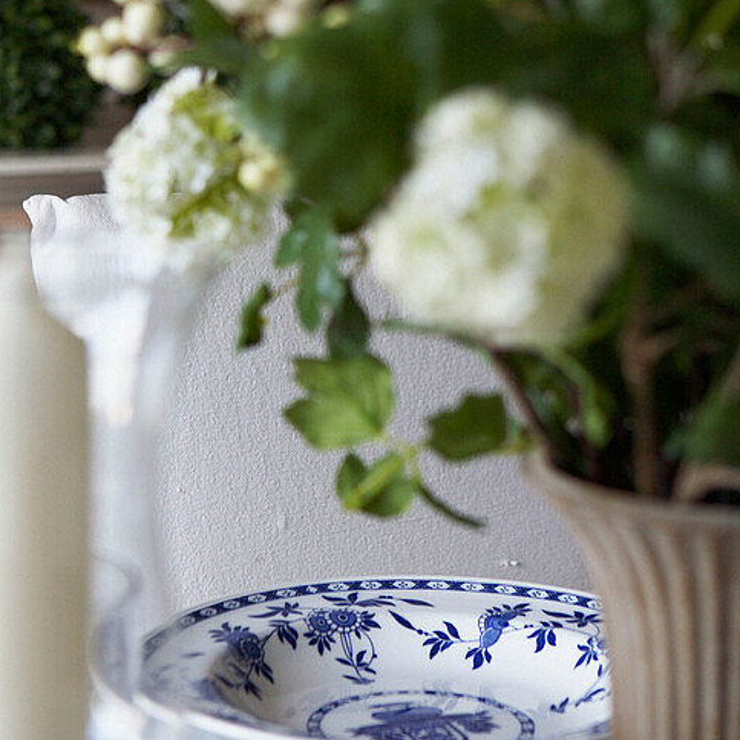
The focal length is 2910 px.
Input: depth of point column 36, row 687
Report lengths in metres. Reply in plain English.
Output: The camera is 0.98 m from point column 36, row 687.
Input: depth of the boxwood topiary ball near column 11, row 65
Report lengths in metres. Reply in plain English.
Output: The camera is 2.44 m from the boxwood topiary ball near column 11, row 65.
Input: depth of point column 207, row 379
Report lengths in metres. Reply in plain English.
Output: The camera is 1.74 m from point column 207, row 379.
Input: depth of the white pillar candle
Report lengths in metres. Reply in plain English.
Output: The camera is 0.98 m from the white pillar candle.
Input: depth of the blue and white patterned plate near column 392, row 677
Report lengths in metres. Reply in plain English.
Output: The camera is 1.37 m from the blue and white patterned plate near column 392, row 677.
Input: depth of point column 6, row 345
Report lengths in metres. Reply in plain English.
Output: The camera is 0.98 m from point column 6, row 345.
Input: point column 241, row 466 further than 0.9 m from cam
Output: Yep.
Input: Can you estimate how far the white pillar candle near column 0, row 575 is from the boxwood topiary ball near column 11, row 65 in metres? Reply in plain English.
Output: Straight line: 1.50 m.
